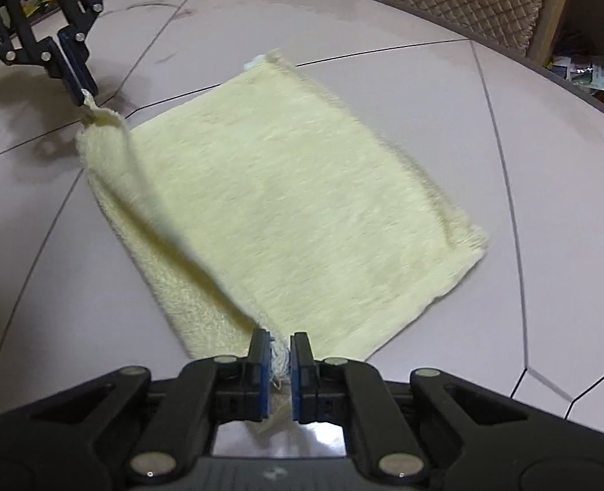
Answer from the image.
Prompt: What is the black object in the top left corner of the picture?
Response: another robot gripper

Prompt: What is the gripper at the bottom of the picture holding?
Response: a corner of the yellow towel

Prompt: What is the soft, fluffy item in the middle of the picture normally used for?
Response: drying or wiping things

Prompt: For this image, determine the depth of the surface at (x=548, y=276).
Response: 26.6 cm

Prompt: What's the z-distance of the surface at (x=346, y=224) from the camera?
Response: 28.9 cm

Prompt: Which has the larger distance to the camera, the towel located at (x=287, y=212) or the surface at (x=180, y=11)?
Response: the surface at (x=180, y=11)

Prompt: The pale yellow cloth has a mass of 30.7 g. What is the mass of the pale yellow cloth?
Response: 30.7 g

